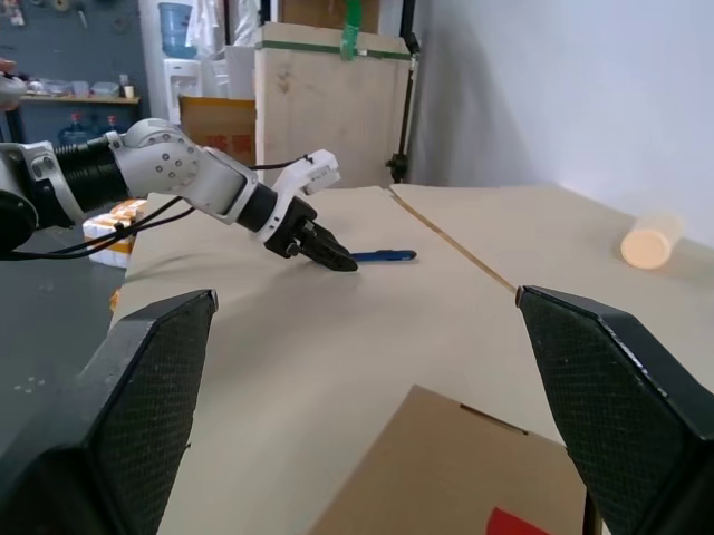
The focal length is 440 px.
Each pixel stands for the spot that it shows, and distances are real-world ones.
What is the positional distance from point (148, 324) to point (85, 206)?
338 millimetres

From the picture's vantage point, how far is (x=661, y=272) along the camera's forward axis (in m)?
0.546

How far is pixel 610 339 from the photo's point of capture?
0.229 ft

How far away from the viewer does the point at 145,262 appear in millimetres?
497

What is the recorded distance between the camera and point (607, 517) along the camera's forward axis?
0.071 metres

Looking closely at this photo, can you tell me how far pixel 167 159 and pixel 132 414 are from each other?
34.7cm

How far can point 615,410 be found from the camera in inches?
2.66

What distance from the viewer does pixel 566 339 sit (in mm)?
82

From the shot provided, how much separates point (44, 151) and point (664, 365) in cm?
40.7

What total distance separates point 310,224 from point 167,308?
0.372 metres

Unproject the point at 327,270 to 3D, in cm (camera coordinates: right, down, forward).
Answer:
(-2.7, 0.3, 50.5)

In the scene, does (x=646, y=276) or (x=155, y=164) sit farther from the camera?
(x=646, y=276)

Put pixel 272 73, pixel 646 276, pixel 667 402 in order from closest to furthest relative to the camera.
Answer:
pixel 667 402 → pixel 646 276 → pixel 272 73

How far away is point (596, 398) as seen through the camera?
7.2cm

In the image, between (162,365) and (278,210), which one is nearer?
(162,365)

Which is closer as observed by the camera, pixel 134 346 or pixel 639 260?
pixel 134 346

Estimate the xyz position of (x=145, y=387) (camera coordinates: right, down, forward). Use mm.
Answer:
(-31, 18, 67)

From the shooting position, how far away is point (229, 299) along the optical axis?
0.445m

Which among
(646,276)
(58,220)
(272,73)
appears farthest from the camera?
(272,73)

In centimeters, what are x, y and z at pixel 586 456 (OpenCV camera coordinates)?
(4.2, 3.3, 7.6)

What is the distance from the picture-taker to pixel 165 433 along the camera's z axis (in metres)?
0.073

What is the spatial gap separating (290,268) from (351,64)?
2.634ft
